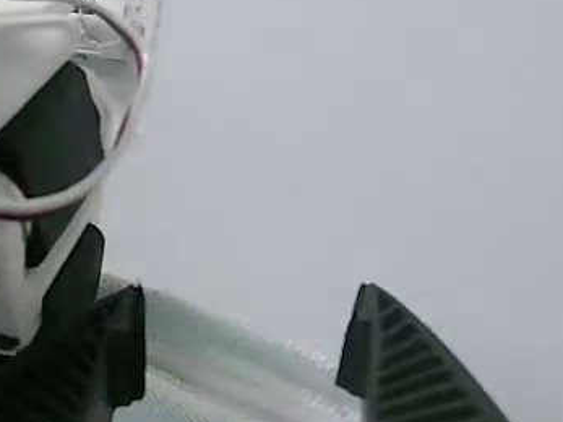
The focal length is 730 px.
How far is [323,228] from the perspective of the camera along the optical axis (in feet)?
1.561

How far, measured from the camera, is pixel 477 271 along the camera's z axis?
0.419 metres

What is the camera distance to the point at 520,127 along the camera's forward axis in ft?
1.316

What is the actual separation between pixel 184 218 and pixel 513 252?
0.241 meters

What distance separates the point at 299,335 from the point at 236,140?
0.458ft

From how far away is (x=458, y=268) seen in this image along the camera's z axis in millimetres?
425

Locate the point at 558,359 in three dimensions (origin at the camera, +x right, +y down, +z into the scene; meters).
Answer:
(0.141, 0.075, 0.397)

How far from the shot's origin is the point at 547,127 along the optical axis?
0.393 metres

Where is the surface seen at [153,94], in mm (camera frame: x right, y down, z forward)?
(-99, -90, 556)

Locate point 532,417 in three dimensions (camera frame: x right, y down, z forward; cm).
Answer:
(13.0, 10.7, 40.6)

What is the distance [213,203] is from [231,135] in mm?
52

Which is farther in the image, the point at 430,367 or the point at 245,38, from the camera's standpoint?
the point at 245,38

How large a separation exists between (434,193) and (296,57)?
0.128 meters

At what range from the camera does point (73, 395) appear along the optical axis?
0.328 ft

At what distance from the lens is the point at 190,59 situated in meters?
0.531

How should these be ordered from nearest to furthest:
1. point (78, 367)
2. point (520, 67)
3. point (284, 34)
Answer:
point (78, 367) → point (520, 67) → point (284, 34)

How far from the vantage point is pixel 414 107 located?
1.424ft

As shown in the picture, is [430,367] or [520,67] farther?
[520,67]

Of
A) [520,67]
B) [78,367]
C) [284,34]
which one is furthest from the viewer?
[284,34]

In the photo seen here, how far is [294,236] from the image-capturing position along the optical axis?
489 millimetres

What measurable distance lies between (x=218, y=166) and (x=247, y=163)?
0.027 meters

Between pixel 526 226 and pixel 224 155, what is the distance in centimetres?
21.0

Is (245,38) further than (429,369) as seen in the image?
Yes
